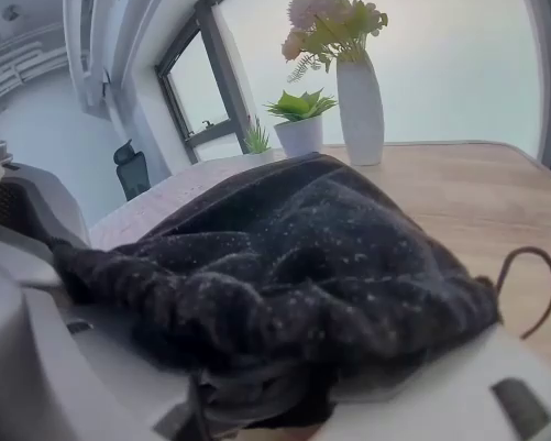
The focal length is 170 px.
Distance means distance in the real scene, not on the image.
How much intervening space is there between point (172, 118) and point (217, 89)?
773 mm

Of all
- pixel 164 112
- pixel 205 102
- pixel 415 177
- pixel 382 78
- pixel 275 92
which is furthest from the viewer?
pixel 164 112

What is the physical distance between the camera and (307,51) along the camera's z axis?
193mm

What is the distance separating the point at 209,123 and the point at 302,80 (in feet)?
3.118

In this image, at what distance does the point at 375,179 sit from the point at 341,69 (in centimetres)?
18.6

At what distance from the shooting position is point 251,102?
92.2cm

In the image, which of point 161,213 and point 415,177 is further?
point 161,213

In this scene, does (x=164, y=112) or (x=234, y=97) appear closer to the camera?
(x=234, y=97)

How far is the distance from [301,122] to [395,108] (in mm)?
607

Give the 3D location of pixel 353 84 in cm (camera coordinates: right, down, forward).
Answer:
(12.2, -20.8, 19.2)

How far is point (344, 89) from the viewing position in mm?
207

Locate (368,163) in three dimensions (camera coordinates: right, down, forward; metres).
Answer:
(0.168, -0.099, 0.261)

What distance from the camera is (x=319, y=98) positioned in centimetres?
28.2

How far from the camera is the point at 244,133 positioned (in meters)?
1.007

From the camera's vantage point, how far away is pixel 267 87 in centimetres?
80.1

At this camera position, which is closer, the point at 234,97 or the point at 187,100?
the point at 234,97

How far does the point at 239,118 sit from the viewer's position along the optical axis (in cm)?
94.4

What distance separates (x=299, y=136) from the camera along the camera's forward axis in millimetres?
299

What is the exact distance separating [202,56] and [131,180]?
47.80 inches

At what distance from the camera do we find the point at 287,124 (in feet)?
0.940

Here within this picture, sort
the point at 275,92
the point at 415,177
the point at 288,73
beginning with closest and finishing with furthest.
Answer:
the point at 415,177, the point at 288,73, the point at 275,92

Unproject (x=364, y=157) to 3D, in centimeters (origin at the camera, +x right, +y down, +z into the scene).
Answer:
(15.8, -10.8, 25.8)

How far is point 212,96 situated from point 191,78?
1.029 ft
